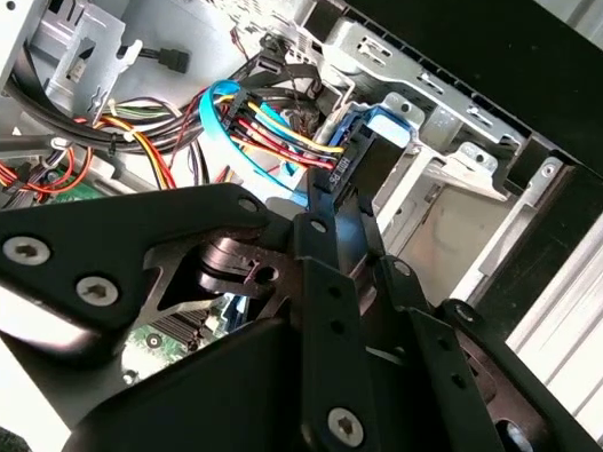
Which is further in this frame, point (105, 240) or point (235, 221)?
point (235, 221)

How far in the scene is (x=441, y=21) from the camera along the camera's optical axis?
0.508 ft

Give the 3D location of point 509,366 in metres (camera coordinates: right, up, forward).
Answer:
(0.050, -0.034, 0.108)

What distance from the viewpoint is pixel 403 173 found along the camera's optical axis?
187mm

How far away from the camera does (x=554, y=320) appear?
1.184 feet

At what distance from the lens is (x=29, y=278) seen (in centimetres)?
6.5

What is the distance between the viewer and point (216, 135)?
6.85 inches

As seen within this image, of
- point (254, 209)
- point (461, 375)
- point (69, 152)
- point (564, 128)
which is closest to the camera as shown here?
point (461, 375)

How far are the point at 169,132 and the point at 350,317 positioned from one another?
22.3cm

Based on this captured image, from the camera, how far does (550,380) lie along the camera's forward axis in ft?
1.212

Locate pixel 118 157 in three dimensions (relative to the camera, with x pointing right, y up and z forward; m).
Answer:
(-0.133, 0.050, 0.330)

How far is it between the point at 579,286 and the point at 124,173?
36.2 cm

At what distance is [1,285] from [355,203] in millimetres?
115

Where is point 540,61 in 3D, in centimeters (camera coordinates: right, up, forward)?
(8.3, 5.7, 15.8)

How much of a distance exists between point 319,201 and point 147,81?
23.7 centimetres

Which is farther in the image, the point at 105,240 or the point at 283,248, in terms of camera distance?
the point at 283,248

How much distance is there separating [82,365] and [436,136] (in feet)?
0.507

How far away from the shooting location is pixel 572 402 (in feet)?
1.221

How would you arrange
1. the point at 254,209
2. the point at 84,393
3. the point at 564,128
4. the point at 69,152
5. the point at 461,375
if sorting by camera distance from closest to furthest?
the point at 84,393
the point at 461,375
the point at 254,209
the point at 564,128
the point at 69,152

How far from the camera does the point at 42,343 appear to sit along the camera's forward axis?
66 millimetres

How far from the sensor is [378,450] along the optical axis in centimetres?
6.3

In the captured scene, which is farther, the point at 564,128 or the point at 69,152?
the point at 69,152

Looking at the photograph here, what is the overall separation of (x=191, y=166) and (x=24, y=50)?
0.387 feet
